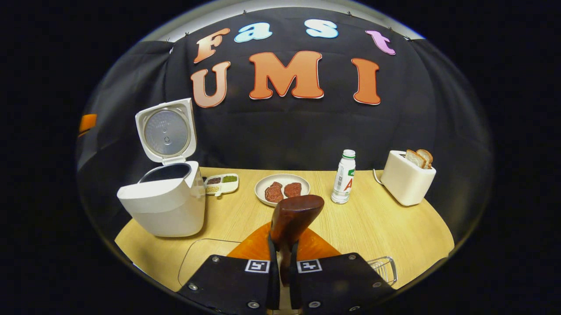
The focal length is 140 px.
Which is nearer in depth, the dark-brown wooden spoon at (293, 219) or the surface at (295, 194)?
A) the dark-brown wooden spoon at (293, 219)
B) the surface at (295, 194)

A) the dark-brown wooden spoon at (293, 219)

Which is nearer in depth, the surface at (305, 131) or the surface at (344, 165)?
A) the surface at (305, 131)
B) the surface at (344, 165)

B) the surface at (344, 165)

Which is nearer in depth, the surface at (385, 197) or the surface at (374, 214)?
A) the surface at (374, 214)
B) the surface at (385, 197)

A) the surface at (374, 214)

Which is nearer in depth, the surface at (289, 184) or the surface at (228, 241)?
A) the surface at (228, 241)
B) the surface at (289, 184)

A) the surface at (228, 241)

